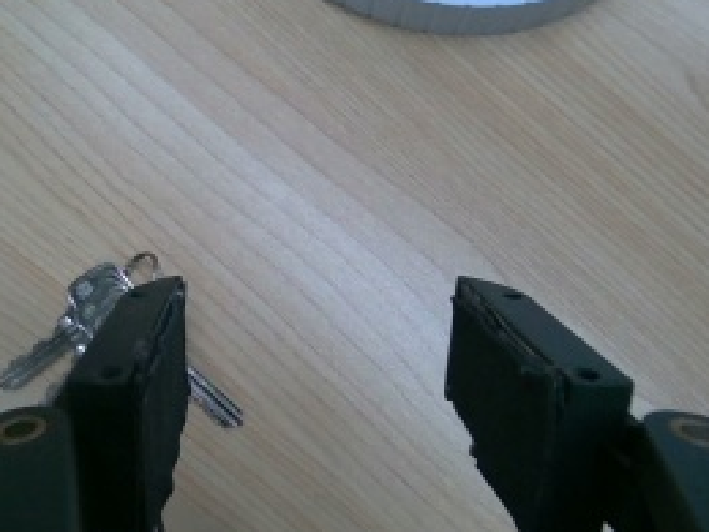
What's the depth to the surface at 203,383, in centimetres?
18.0 centimeters
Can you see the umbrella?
No
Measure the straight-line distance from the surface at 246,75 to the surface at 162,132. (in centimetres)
3.6 centimeters
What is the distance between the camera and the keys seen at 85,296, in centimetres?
18.0 centimeters
